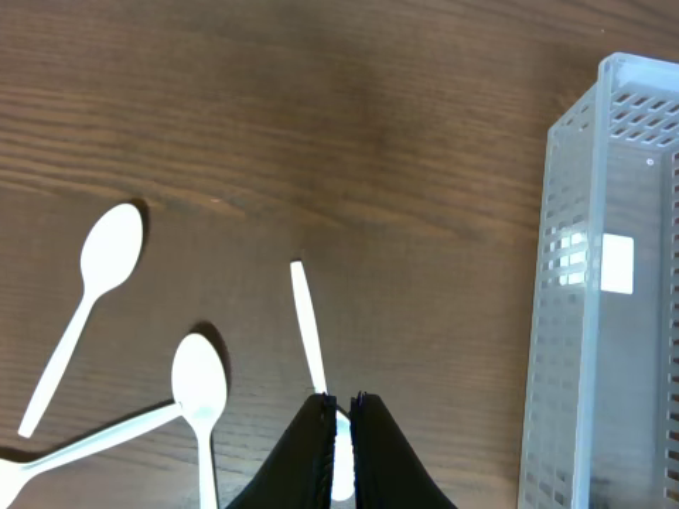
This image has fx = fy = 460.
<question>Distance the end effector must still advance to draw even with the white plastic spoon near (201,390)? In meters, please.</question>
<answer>Approximately 0.169 m</answer>
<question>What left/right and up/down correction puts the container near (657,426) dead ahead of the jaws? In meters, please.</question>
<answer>Right 0.238 m; down 0.191 m</answer>
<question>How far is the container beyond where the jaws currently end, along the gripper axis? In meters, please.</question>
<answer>Approximately 0.178 m</answer>
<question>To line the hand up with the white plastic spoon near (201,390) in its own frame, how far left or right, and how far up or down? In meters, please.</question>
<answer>Left 0.093 m; down 0.148 m</answer>
